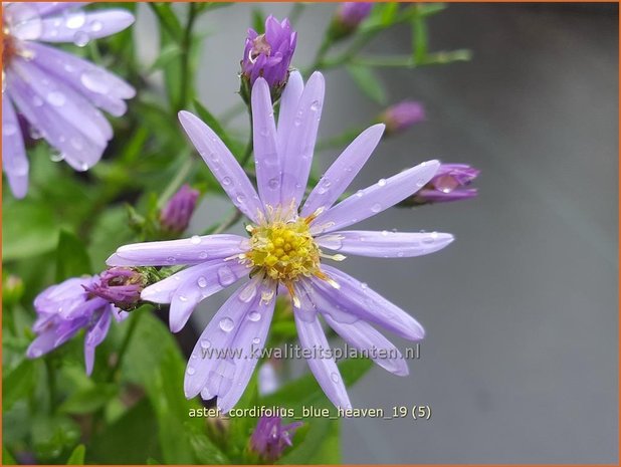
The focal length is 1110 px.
(1) How far back from the lens is the surface at x=73, y=154?
(1) 9 cm (2) 3 cm (3) 1 cm (4) 5 cm
Solution: (1)
(2) What depth would a depth sensor at the camera report for the yellow disc floret located at x=283, y=250?
(1) 14 cm (2) 9 cm
Solution: (2)
(3) From the camera's point of view, is the lavender petal located at x=179, y=251 or the green leaf located at x=313, y=388 farther away?
(1) the green leaf (2) the lavender petal
Solution: (1)
(4) How far away from the viewer does the purple aster flower located at x=285, y=250 sit?
(1) 9 cm (2) 2 cm (3) 18 cm (4) 4 cm
Solution: (1)
(5) Would you say the surface at x=155, y=318 is behind the surface at x=231, y=324, depth-wise, from the camera's view?
(1) Yes (2) No
Solution: (1)
(6) Estimate depth: the green stem located at x=186, y=57.
(1) 11 cm (2) 17 cm
Solution: (1)
(7) Depth of the surface at x=268, y=225 from the viewer?
(1) 9 cm (2) 13 cm (3) 6 cm
Solution: (1)
